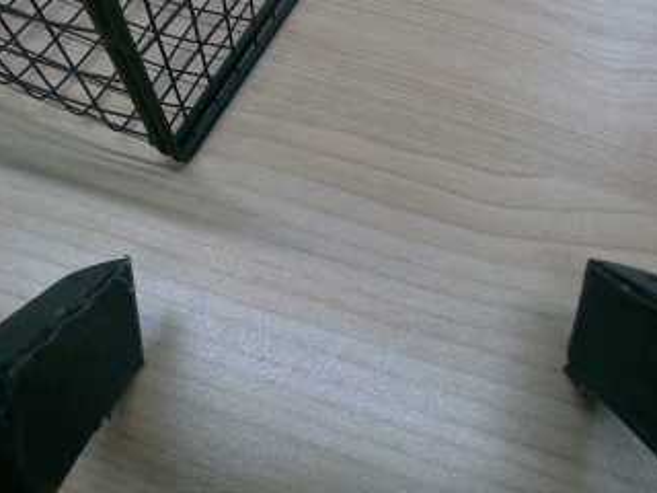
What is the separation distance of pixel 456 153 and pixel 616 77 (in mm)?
60

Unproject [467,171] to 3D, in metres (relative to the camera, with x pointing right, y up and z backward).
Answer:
(0.036, 0.020, -0.117)

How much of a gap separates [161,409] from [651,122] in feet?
0.48

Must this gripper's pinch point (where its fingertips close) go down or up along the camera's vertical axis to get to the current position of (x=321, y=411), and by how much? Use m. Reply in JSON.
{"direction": "down", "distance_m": 0.027}

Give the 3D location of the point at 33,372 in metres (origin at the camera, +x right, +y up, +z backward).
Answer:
(-0.037, -0.016, -0.054)

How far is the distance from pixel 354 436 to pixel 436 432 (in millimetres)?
16

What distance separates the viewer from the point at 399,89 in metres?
0.13

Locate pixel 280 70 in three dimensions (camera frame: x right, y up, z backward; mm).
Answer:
(-14, 52, -133)

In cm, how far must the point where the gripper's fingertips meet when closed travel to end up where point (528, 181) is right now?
5.2

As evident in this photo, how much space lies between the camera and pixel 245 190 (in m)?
0.11

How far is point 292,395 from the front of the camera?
0.09 meters

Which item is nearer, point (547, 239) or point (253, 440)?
point (253, 440)

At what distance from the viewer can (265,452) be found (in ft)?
0.28

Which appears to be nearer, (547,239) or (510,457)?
(510,457)

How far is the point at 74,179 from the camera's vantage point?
11.3cm

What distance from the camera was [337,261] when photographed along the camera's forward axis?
0.343 feet

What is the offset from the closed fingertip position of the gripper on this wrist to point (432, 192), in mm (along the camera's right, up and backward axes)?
(21, 20, -1)

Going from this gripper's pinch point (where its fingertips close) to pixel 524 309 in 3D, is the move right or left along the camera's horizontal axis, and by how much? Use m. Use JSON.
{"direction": "right", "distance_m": 0.038}

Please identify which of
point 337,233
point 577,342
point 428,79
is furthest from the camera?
point 428,79

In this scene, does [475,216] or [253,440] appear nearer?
[253,440]

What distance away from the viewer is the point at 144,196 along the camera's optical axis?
11.1 centimetres

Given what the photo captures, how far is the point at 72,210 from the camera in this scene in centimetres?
10.9

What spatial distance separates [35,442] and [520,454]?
82mm

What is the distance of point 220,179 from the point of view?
4.50 inches

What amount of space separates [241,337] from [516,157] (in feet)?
0.28

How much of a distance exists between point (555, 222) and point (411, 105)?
50 mm

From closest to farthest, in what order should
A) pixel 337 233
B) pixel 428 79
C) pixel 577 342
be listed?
pixel 577 342 < pixel 337 233 < pixel 428 79
